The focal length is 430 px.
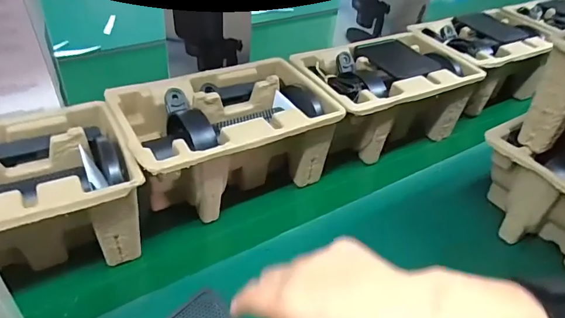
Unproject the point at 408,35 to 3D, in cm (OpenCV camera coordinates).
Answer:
(19.2, -18.9, 65.5)

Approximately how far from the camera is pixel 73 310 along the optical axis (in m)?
0.387

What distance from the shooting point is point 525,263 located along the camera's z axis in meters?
0.488

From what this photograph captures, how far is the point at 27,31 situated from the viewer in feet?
1.294

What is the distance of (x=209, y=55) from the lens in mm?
600

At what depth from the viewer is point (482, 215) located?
52.5 cm

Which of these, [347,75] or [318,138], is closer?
[318,138]

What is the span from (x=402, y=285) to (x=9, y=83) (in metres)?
0.399

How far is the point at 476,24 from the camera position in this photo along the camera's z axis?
738 mm

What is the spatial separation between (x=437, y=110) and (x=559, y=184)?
0.228 m

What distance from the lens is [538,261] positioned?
47.9cm

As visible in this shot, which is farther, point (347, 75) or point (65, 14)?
point (65, 14)

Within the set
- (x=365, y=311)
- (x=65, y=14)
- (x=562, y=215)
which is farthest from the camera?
(x=65, y=14)

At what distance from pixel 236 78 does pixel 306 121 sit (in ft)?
0.386

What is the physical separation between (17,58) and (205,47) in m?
0.242

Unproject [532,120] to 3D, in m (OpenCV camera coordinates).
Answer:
(0.240, -0.037, 0.412)

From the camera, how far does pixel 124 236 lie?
403 millimetres

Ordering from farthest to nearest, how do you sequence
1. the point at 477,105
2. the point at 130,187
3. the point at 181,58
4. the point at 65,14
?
the point at 65,14
the point at 477,105
the point at 181,58
the point at 130,187

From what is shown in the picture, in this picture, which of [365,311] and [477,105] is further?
[477,105]

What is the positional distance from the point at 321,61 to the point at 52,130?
0.333m

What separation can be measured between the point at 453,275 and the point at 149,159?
264 millimetres

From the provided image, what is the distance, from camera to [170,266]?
17.84 inches

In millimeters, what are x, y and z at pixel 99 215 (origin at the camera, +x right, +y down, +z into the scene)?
(-159, 49, 373)
